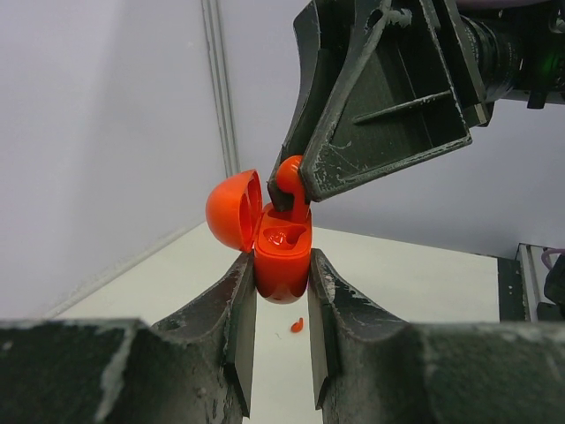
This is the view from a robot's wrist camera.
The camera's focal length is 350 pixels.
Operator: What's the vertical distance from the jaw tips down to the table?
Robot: 12.6 inches
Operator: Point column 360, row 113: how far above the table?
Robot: 14.8 inches
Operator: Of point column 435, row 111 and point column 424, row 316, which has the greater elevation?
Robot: Point column 435, row 111
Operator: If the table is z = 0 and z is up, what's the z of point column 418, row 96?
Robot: 14.9 inches
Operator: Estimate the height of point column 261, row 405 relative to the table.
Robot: 0.0 inches
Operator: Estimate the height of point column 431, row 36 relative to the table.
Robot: 15.9 inches
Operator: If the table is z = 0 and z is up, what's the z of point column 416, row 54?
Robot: 15.6 inches
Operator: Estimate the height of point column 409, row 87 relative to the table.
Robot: 15.1 inches
